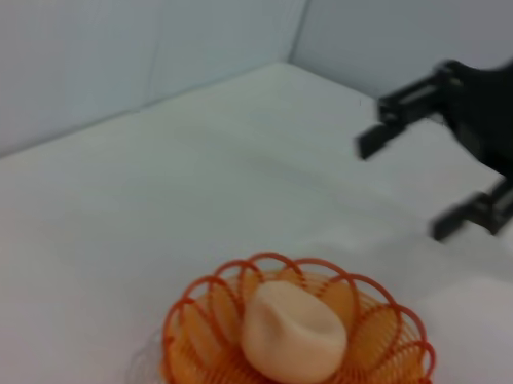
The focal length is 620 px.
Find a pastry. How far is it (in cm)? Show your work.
Location: (293, 331)
Edge pixels: (245, 309), (339, 365)
Span in pixels = sqrt((339 - 245)**2 + (365 - 309)**2) = 109 px
Actual span ~ 5.8 cm
Distance = focal length * actual span / span in pixels = 620 * 5.8 / 109 = 33.0 cm
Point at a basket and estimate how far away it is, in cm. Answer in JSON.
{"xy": [193, 322], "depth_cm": 34.1}
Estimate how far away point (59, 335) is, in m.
0.37
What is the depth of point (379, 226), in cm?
57.5
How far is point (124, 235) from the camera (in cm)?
46.7
